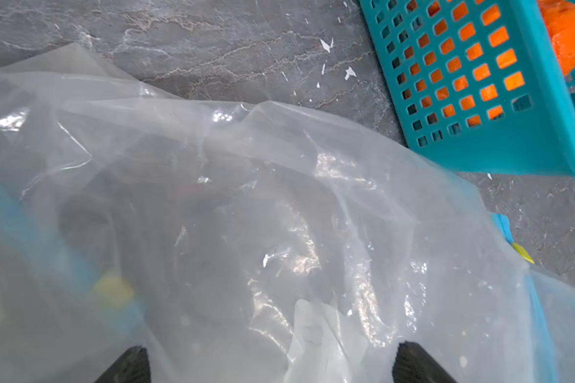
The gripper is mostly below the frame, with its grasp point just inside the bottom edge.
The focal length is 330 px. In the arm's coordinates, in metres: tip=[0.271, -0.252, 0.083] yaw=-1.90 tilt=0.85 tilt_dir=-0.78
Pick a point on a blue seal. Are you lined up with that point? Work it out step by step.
Blue seal: pixel (61, 252)
Going straight down, the gripper lands at: (209, 335)
Error right in the picture ≈ -0.064 m
Error up in the picture ≈ 0.034 m
Picture right, in the arm's axes = (cos(yaw), sin(yaw)) = (cos(-1.90), sin(-1.90)) = (-0.323, -0.946)
Picture up, in the arm's axes = (-sin(yaw), cos(yaw)) = (0.946, -0.323)
Move = error right · picture right + error up · picture up = -0.064 · (-0.323, -0.946) + 0.034 · (0.946, -0.323) = (0.053, 0.050) m
Target = tip + move = (0.271, -0.252) + (0.053, 0.050) = (0.324, -0.202) m
Distance to move = √(0.053² + 0.050²) = 0.073 m
Lined up (within 0.02 m)? 0.073 ≥ 0.02, so no
